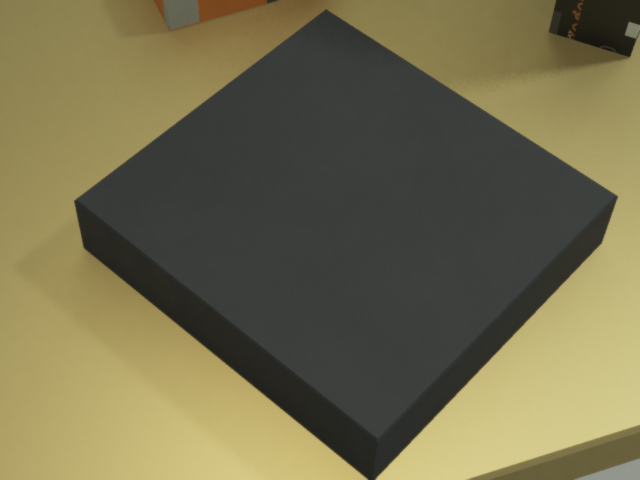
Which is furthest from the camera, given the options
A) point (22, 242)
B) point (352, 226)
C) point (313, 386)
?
point (22, 242)

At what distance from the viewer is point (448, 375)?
45.8 cm

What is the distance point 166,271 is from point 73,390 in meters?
0.058

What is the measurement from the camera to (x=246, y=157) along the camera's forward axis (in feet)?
1.672

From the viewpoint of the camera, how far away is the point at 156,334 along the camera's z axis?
49.7cm

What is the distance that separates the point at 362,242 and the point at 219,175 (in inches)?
2.54

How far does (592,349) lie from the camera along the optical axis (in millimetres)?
499

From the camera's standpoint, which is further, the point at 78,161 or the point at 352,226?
the point at 78,161

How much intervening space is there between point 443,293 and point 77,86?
0.206m

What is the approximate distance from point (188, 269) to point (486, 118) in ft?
0.466

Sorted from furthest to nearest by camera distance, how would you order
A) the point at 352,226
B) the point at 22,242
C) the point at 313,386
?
the point at 22,242 > the point at 352,226 > the point at 313,386

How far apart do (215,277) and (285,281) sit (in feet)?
0.086

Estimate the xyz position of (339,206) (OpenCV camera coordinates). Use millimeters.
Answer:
(8, -13, 496)

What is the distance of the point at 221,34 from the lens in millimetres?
597

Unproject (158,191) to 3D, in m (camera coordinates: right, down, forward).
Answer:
(-0.063, -0.019, 0.498)

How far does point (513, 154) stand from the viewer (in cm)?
51.5

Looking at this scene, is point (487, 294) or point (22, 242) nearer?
point (487, 294)

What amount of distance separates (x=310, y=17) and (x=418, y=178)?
0.136 metres

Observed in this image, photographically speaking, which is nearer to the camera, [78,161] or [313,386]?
[313,386]

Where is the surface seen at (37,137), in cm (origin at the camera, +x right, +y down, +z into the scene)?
(-12.3, -4.5, 55.6)

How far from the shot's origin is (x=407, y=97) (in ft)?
1.744

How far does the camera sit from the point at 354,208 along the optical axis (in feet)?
1.626

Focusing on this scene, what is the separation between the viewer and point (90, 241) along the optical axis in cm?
51.0
